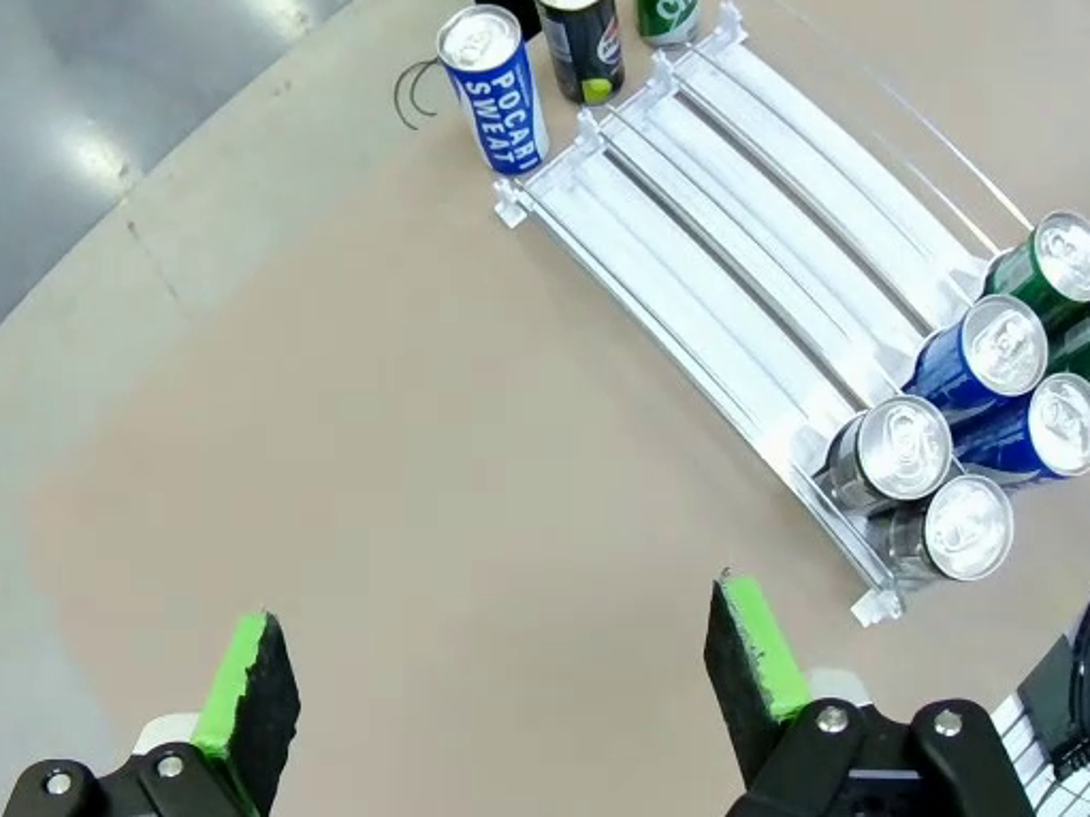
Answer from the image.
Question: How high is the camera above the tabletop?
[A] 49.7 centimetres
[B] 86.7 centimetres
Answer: A

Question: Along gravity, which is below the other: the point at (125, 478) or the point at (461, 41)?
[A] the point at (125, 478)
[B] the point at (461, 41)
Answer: A

